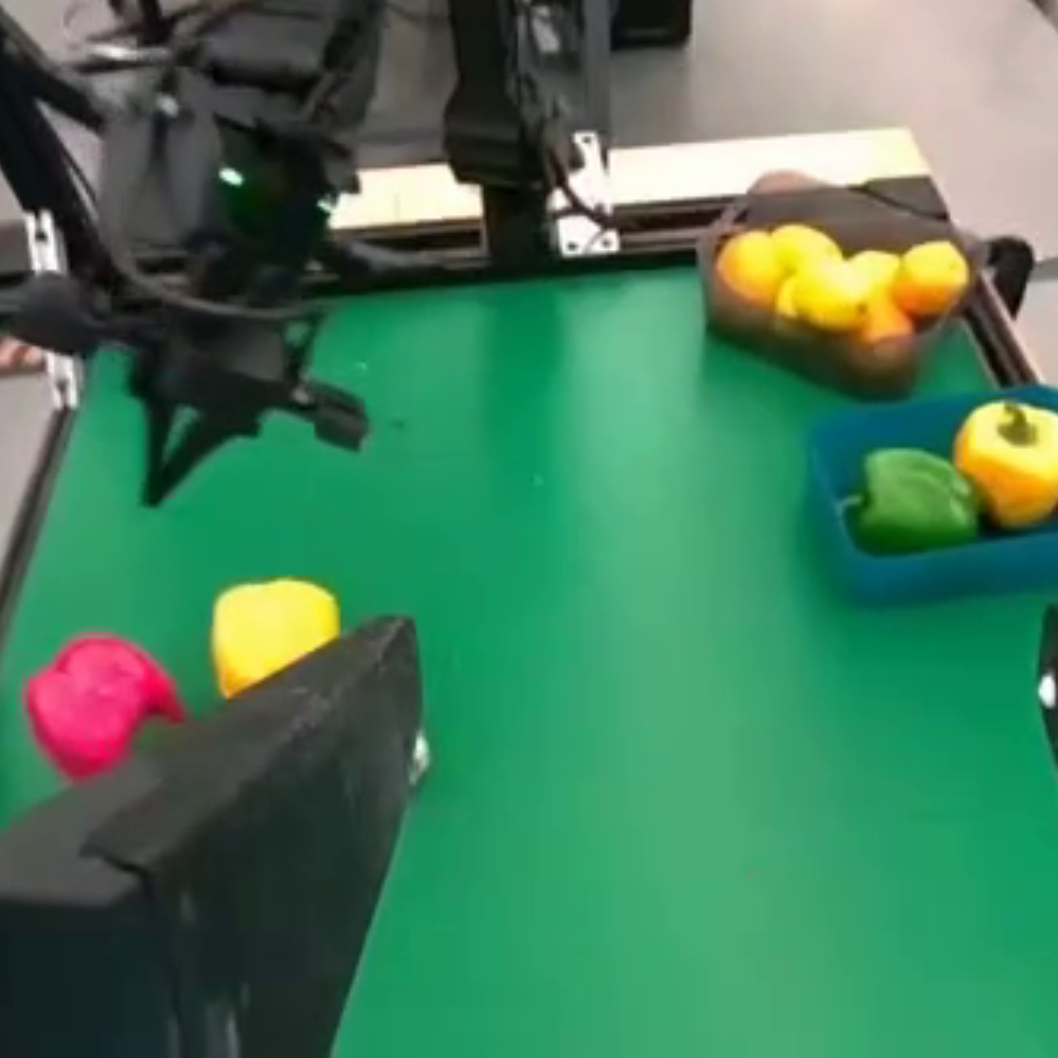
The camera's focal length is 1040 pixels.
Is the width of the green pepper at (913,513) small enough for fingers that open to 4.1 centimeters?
no
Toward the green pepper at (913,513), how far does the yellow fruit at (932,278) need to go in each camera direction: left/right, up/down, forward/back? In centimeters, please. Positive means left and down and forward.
(4.4, 16.5, -10.5)
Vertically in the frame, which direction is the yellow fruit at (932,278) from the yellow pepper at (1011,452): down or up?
up
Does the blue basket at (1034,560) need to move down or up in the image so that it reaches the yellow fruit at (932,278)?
up
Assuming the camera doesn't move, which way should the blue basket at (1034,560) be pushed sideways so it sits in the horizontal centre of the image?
left
